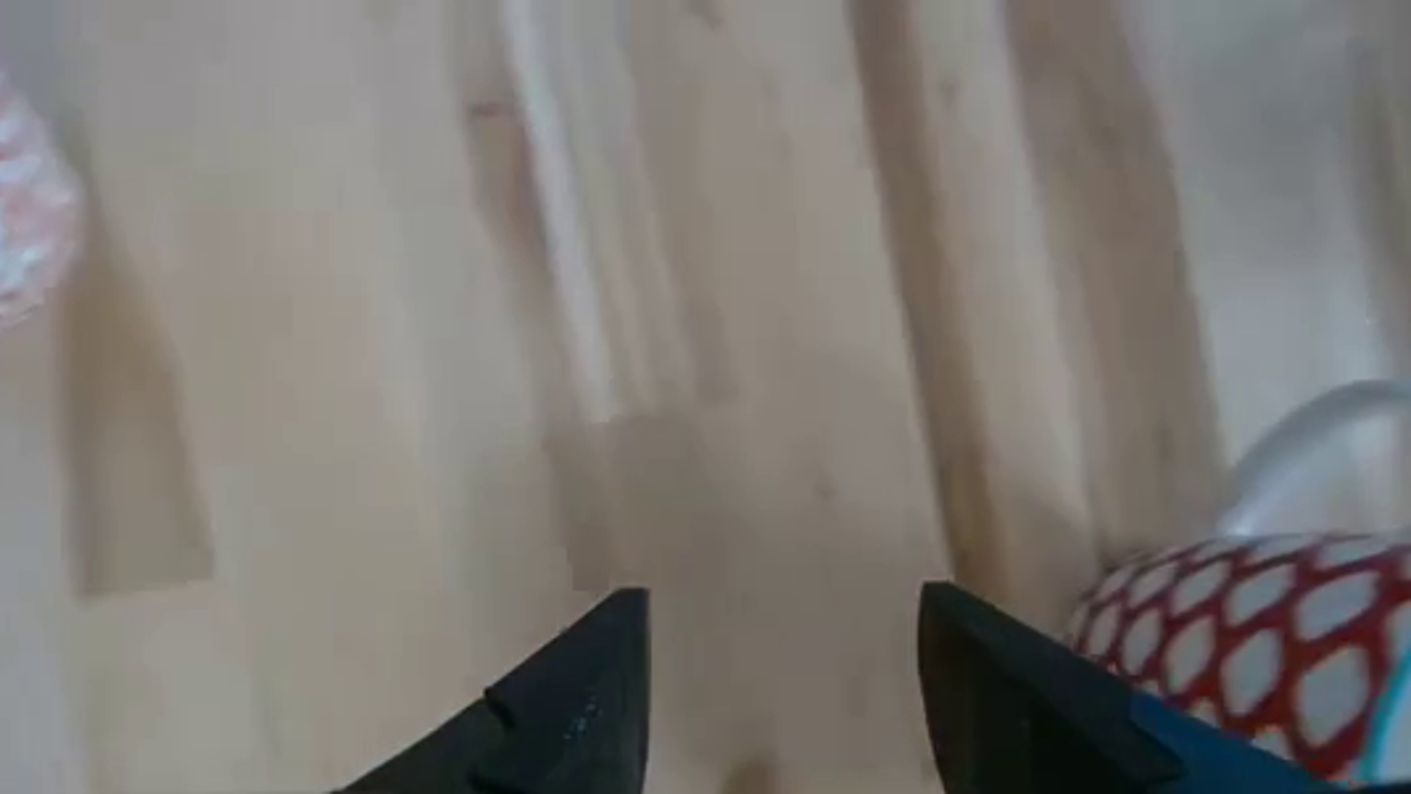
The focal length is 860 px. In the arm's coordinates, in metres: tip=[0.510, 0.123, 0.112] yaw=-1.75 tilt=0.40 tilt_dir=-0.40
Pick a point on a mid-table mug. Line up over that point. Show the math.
Mid-table mug: pixel (1277, 647)
Going straight down, the gripper lands at: (709, 561)
Offset right in the image ≈ 0.095 m
Offset up in the image ≈ -0.010 m
Image right, in the arm's axes = (cos(yaw), sin(yaw)) = (cos(-1.75), sin(-1.75)) = (-0.178, -0.984)
Image up, in the arm's axes = (-sin(yaw), cos(yaw)) = (0.984, -0.178)
Move = offset right · image right + offset up · image up = 0.095 · (-0.178, -0.984) + (-0.010) · (0.984, -0.178) = (-0.027, -0.092) m
Goal = tip + move = (0.510, 0.123) + (-0.027, -0.092) = (0.483, 0.031) m
Distance to move = √((-0.027)² + (-0.092)²) = 0.096 m
Lined up to begin with (within 0.02 m)? 0.096 ≥ 0.02, so no
